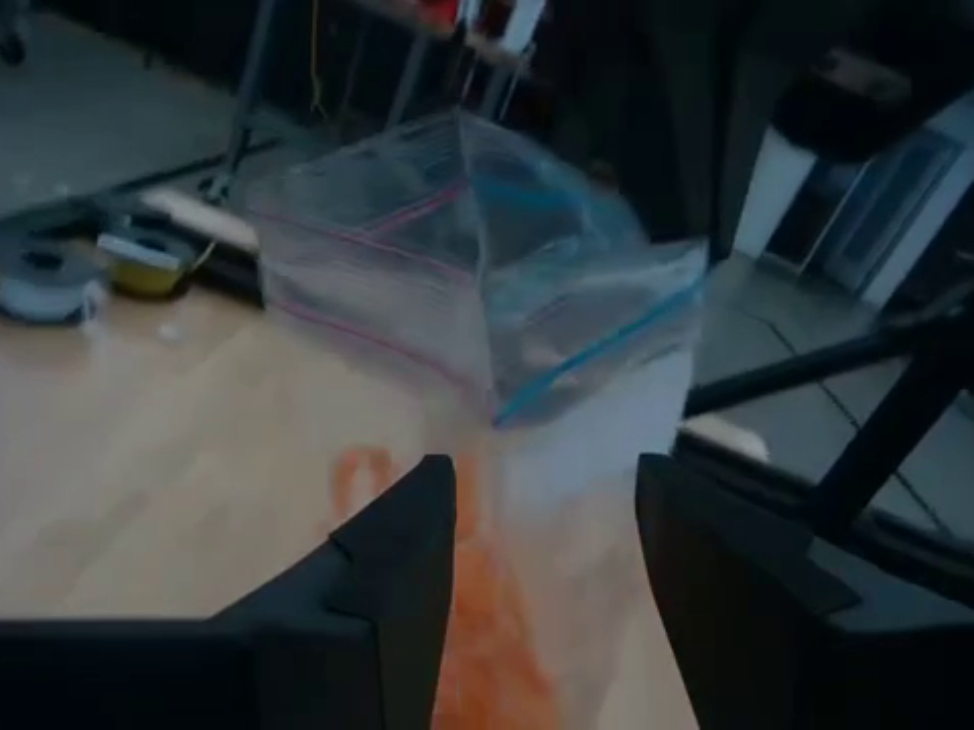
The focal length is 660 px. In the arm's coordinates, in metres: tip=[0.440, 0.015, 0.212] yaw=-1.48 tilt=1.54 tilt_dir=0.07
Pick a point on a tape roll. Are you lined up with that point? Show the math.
Tape roll: at (39, 295)
Where the gripper would land if lowered straight down: below the picture
Gap right in the picture: about -0.263 m
Gap up in the picture: about 0.319 m
Picture right, in the arm's axes = (cos(yaw), sin(yaw)) = (cos(-1.48), sin(-1.48)) = (0.091, -0.996)
Picture up, in the arm's axes = (-sin(yaw), cos(yaw)) = (0.996, 0.091)
Move = gap right * picture right + gap up * picture up = -0.263 * (0.091, -0.996) + 0.319 * (0.996, 0.091) = (0.294, 0.291) m
Target = tip + move = (0.440, 0.015) + (0.294, 0.291) = (0.734, 0.306) m
Length of the move = sqrt(0.294^2 + 0.291^2) = 0.414 m
Lined up (within 0.02 m)? 0.414 >= 0.02, so no
